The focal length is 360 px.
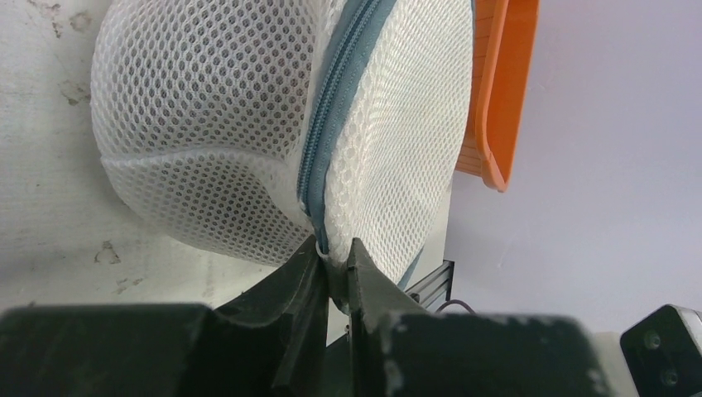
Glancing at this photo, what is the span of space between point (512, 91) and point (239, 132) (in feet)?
2.121

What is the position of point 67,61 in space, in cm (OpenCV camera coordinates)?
(-12.6, -6.3, 15.8)

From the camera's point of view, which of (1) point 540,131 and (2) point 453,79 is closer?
(2) point 453,79

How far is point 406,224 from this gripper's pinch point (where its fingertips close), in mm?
54

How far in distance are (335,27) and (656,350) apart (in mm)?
212

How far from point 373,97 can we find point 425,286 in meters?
0.590

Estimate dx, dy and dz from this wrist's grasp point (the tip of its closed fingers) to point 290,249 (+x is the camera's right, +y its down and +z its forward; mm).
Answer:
(-21, 4, 11)

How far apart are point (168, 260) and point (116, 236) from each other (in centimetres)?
3.5

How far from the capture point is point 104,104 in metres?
0.138

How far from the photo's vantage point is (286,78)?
0.406 ft

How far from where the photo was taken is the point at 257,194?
0.484 feet

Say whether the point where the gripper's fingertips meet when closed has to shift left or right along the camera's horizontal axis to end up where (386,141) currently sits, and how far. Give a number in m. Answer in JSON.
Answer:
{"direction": "right", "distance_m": 0.022}

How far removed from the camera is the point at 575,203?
65.7 cm

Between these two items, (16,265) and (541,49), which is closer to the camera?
(16,265)

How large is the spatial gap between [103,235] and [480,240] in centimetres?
70.6

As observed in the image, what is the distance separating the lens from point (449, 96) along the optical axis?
19.3 cm

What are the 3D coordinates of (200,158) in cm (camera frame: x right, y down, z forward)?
(-5.9, -1.8, 14.1)

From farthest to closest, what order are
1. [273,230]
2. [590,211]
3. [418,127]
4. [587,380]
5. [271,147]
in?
[590,211]
[418,127]
[273,230]
[271,147]
[587,380]

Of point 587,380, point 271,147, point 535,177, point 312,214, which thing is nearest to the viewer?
point 587,380

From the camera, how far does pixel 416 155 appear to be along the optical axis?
188 mm

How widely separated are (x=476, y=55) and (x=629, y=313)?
54.1 centimetres

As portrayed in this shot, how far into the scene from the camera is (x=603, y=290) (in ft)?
2.101

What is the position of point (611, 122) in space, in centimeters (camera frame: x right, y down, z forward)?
(46.1, -14.1, 62.2)

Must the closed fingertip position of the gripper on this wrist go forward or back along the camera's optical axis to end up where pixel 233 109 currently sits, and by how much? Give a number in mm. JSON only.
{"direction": "back", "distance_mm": 20}

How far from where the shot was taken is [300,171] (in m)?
0.110

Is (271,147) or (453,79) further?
(453,79)

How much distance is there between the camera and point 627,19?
0.603 metres
